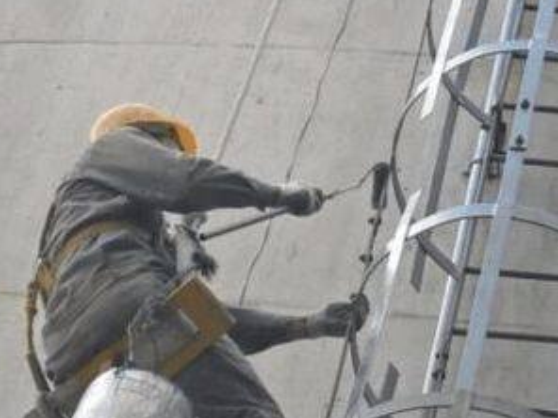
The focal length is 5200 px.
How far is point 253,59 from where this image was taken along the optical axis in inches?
806

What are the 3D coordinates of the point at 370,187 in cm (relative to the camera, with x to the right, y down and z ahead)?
(35, -8, 1986)

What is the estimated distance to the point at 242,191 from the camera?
54.0ft

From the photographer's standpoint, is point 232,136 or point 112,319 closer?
point 112,319

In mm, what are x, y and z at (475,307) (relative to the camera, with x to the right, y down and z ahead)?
(563, 283, 14854)

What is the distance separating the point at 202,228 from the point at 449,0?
8.02 feet

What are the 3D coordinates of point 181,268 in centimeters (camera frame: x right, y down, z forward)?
(-30, 19, 1628)

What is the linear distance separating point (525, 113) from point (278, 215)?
6.68 feet

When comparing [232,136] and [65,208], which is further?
[232,136]

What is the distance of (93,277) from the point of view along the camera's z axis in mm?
16268

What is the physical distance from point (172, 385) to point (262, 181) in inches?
124

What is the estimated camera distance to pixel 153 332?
15702mm

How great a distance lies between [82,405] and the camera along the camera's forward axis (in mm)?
14834

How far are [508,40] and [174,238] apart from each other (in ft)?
6.27

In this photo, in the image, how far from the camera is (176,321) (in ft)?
51.7

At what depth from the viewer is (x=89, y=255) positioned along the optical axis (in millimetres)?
16378

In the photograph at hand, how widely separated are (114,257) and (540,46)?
60.1 inches

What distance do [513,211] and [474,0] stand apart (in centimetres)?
641

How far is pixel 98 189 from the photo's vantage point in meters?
16.9

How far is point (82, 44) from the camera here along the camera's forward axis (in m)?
21.8
